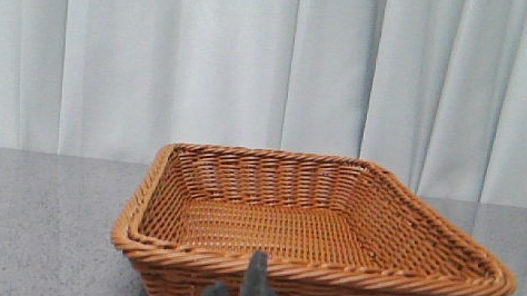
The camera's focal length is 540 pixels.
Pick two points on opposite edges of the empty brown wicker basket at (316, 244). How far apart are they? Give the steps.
Physical span ≈ 24.0 cm
Opposite edges: (112, 233), (504, 264)
Apparent span = √((504 - 112)² + (264 - 233)²) = 393 px
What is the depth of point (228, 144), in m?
0.784
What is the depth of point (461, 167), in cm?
80.5
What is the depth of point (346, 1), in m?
0.726
